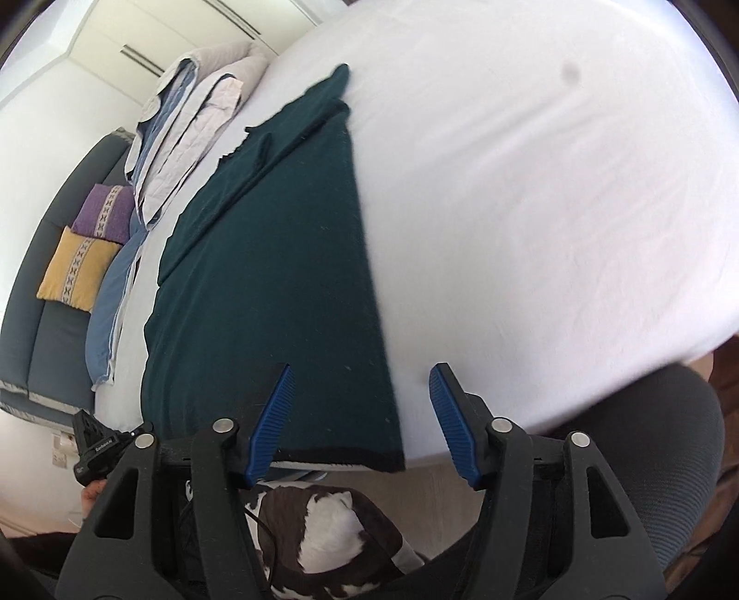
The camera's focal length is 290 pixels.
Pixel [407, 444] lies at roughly 0.150 m from the camera.
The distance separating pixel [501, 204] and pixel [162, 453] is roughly 0.200 m.
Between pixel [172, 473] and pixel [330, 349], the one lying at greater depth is pixel [330, 349].
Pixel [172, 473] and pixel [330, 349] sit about 0.144 m from each other.
